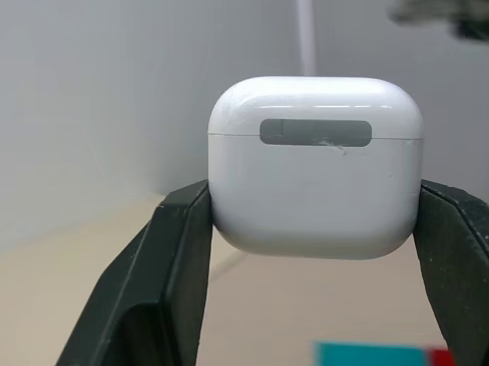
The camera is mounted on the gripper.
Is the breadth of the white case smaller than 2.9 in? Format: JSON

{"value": true}

